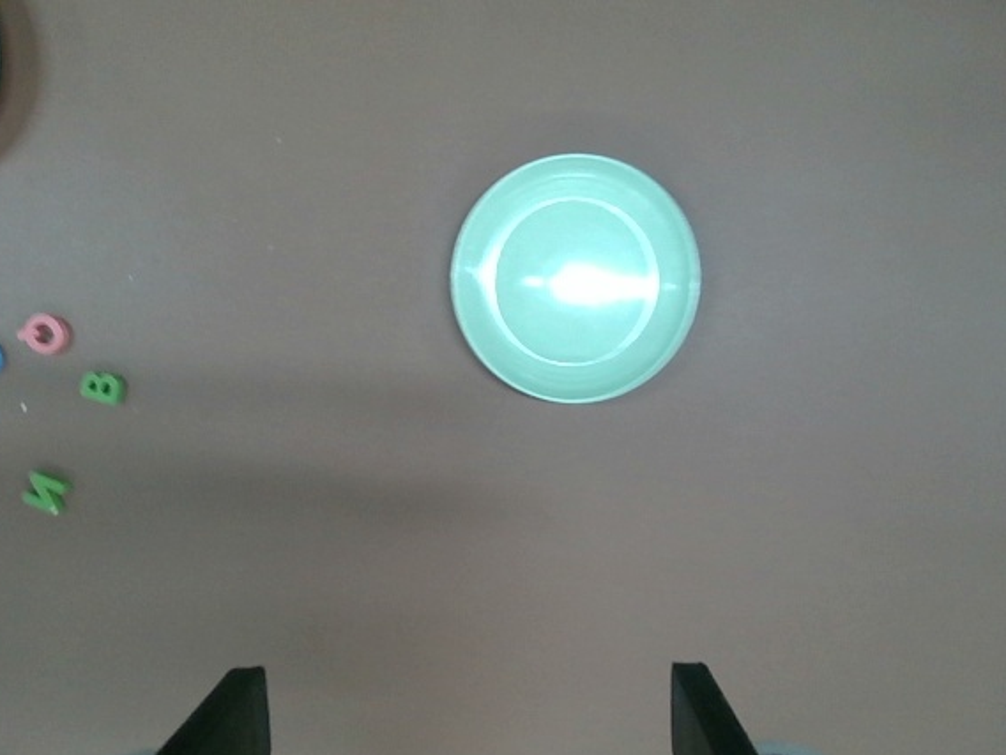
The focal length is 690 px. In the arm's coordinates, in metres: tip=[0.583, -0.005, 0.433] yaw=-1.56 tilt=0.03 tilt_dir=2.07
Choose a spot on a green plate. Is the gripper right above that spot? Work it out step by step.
Green plate: pixel (575, 278)
Where the gripper would land: (512, 430)
Gap right in the image ≈ 0.054 m
Gap up in the image ≈ 0.127 m
Image right, in the arm's axes = (cos(yaw), sin(yaw)) = (cos(-1.56), sin(-1.56)) = (0.011, -1.000)
Image up, in the arm's axes = (-sin(yaw), cos(yaw)) = (1.000, 0.011)
Move = gap right × image right + gap up × image up = 0.054 × (0.011, -1.000) + 0.127 × (1.000, 0.011) = (0.128, -0.053) m
New position = tip + move = (0.583, -0.005) + (0.128, -0.053) = (0.711, -0.058) m
Length of the move = √(0.128² + (-0.053)²) = 0.139 m
Lined up (within 0.02 m)? 0.139 ≥ 0.02, so no
